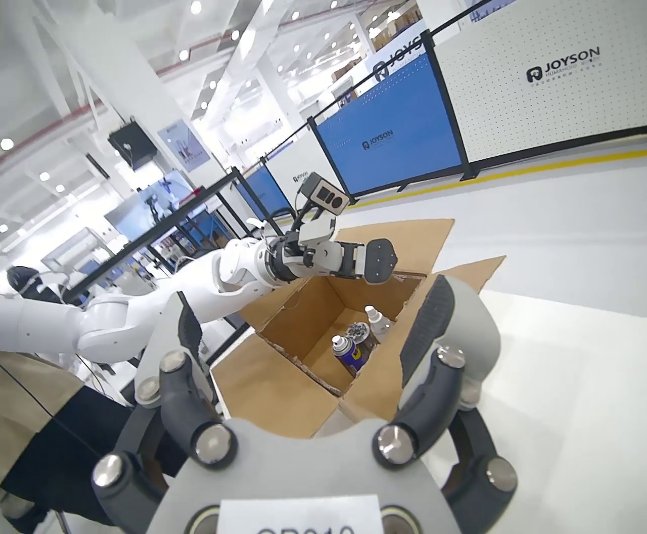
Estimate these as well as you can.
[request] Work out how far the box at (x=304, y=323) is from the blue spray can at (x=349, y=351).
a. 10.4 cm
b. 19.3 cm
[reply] b
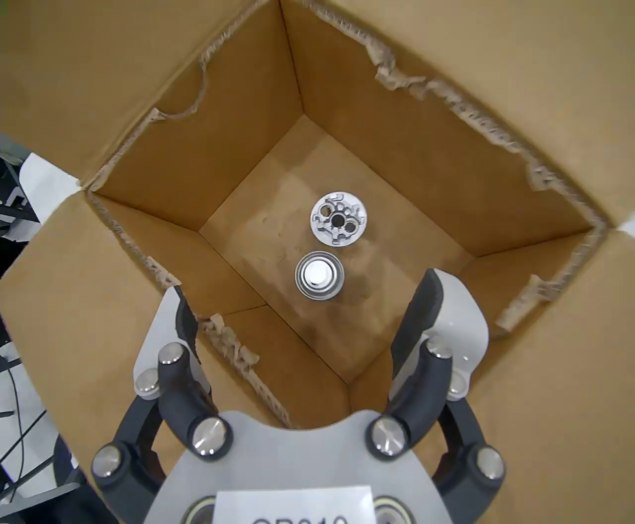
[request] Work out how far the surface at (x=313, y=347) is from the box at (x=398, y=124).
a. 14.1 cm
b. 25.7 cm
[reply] b
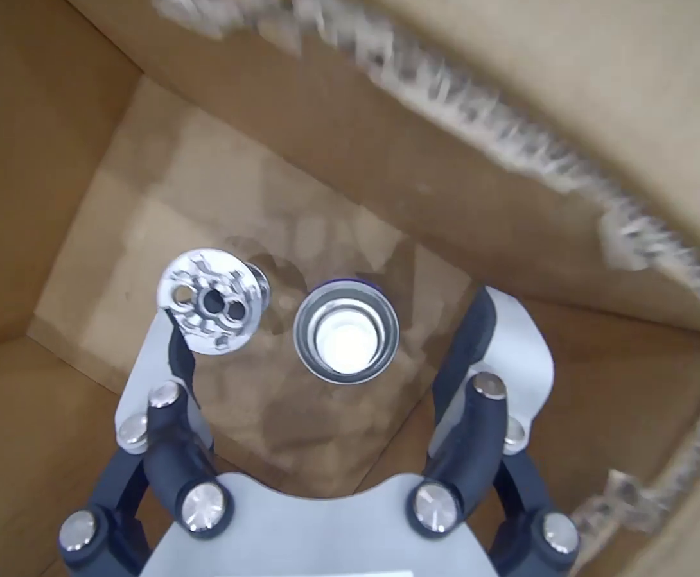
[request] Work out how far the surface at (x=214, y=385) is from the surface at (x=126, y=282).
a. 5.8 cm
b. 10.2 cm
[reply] b
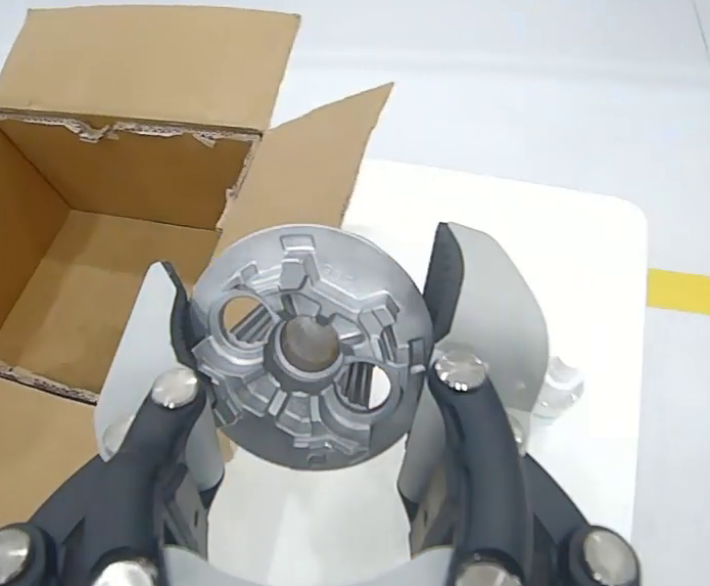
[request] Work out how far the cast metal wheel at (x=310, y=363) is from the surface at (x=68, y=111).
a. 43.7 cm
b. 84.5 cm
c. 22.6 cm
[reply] a
